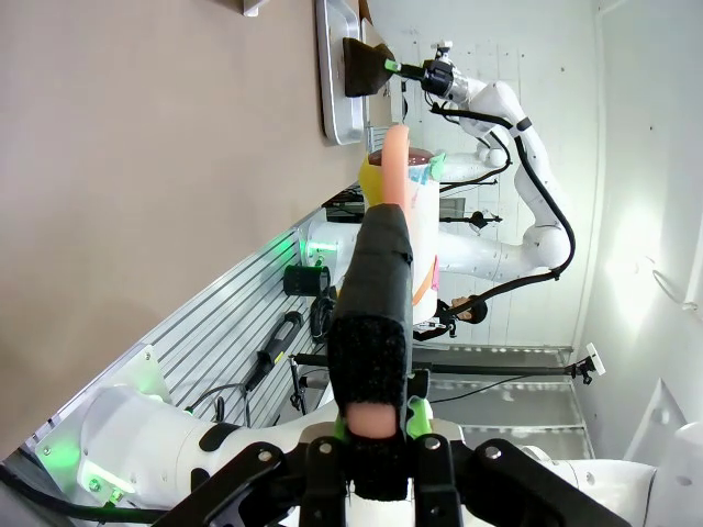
**Question:** Which one is farther, camera-wise: the long stick seen at 380,296 or pixel 266,79? Answer in a sentence.
**Answer:** As for the long stick seen at 380,296 and pixel 266,79, the farther away is pixel 266,79.

**Question:** the depth at pixel 431,54? Roughly is fine. Answer in a sentence.
**Answer:** The camera's distance to pixel 431,54 comes out to 354cm.

**Question:** Pixel 328,53 from pixel 383,271, distance? Roughly is fine. Answer in a sentence.
**Answer:** distance from pixel 328,53 to pixel 383,271 is roughly 77cm

**Question:** How far into the scene is pixel 383,271, counting from the camera? Roughly is fine. Answer in a sentence.
**Answer:** Pixel 383,271 has a depth from the camera of 10cm.

**Question:** What is the distance between the camera and pixel 497,43? Roughly is fine. Answer in a sentence.
**Answer:** Seen from the camera, pixel 497,43 lies at a depth of 331cm.

**Question:** Which of pixel 636,113 and pixel 328,53 is at the front, depth-wise? Answer in a sentence.
**Answer:** In the comparison between pixel 636,113 and pixel 328,53, the closer to the camera is pixel 328,53.

**Question:** the depth at pixel 506,349? Roughly is fine. Answer in a sentence.
**Answer:** Measured from the camera, pixel 506,349 is 438cm away.

